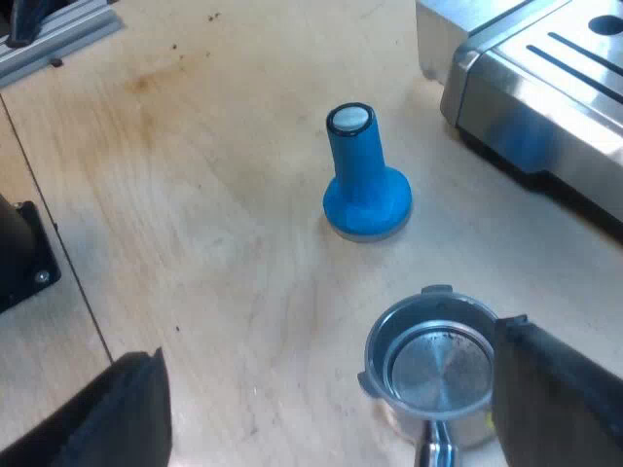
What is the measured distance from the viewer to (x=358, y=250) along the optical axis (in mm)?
330

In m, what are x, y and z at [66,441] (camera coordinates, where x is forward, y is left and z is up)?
(0.074, 0.031, -0.024)

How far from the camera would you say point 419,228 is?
0.331 metres

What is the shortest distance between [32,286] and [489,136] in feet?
0.913

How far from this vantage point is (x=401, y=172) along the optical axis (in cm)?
35.8

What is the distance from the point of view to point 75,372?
0.318 m

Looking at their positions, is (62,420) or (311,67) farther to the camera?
(311,67)

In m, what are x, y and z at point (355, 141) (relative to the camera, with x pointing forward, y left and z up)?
(0.289, -0.017, 0.050)

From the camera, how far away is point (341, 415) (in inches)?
10.84

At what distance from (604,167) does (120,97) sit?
0.350m

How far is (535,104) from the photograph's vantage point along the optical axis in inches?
11.66

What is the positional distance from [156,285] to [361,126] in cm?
15.1

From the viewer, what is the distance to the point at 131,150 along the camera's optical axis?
0.421 metres

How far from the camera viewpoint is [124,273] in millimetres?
353

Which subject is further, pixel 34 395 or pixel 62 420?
pixel 34 395

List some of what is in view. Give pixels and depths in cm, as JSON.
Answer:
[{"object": "blue plastic tamper", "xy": [365, 180], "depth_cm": 31.4}, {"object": "round metal holder", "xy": [431, 365], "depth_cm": 26.0}, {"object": "brushed-steel espresso machine", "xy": [516, 73], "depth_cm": 30.8}, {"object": "pale wooden table", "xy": [214, 224], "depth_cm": 36.3}]

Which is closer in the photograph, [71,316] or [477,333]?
[477,333]

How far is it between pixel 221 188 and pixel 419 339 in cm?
17.5
